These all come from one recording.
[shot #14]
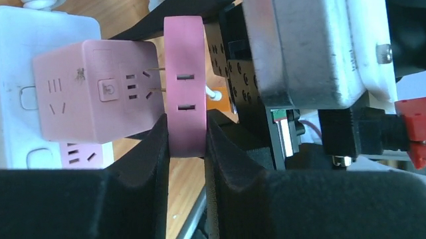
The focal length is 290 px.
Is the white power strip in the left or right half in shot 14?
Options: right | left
left
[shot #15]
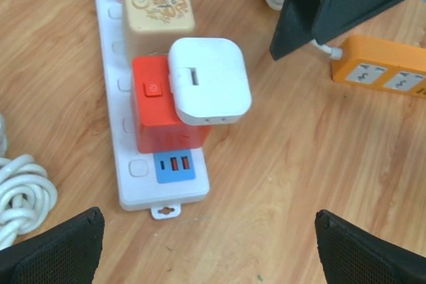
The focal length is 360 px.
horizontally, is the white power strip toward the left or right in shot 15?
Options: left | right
left
